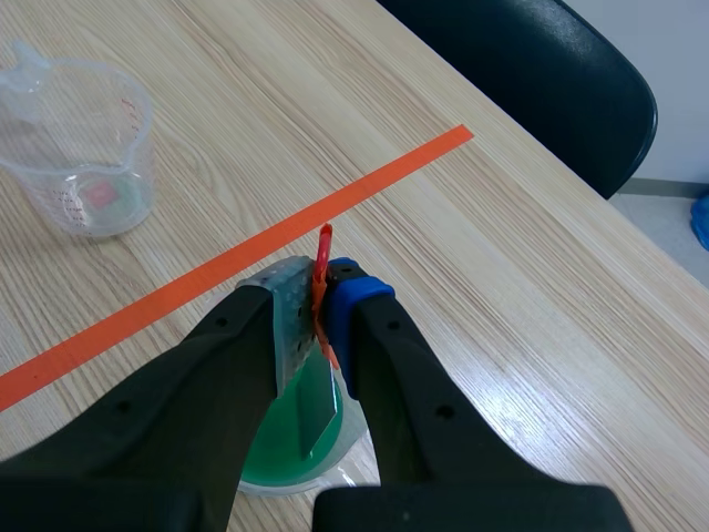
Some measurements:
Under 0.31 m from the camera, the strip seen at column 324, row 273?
yep
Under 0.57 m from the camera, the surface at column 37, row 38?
yep
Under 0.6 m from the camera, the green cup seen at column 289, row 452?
yep
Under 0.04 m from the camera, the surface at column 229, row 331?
nope
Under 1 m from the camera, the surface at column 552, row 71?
yep
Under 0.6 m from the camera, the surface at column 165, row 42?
yep
